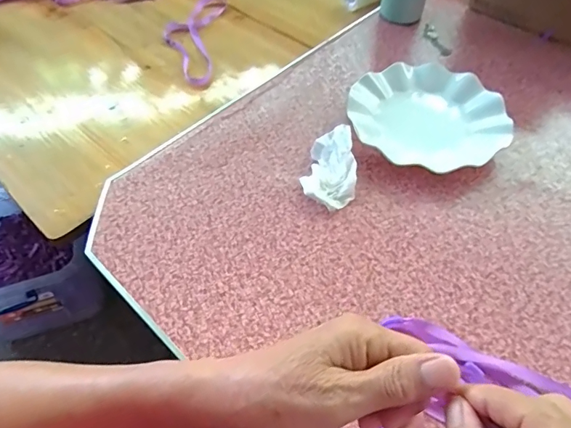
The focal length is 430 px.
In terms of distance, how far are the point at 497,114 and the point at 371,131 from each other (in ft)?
0.510

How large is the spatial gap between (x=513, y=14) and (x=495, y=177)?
33.0cm

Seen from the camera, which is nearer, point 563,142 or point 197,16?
point 563,142

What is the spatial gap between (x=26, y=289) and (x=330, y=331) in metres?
0.935

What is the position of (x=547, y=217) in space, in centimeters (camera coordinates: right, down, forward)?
(27.2, 0.4, 44.9)

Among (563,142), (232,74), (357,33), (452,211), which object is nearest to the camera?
(452,211)

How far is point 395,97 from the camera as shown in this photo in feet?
1.798

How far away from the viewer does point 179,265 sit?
422mm

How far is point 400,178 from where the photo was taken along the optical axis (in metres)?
0.481

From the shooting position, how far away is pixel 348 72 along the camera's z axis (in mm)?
599

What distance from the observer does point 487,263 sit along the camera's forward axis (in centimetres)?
41.8

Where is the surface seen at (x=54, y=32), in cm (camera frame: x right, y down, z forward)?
(-40.8, -32.1, 76.0)

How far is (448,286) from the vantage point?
405mm

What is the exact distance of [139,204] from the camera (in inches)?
18.42

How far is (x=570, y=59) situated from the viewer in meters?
0.614

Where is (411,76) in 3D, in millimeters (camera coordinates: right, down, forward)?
(164, -179, 561)

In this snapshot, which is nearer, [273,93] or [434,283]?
[434,283]

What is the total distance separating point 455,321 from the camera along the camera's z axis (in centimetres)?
38.4

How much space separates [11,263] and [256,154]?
3.230 feet

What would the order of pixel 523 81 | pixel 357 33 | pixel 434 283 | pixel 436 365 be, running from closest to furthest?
1. pixel 436 365
2. pixel 434 283
3. pixel 523 81
4. pixel 357 33

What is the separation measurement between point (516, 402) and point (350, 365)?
0.260 feet

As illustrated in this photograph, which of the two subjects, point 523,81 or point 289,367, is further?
point 523,81

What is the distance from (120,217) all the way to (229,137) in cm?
15.8
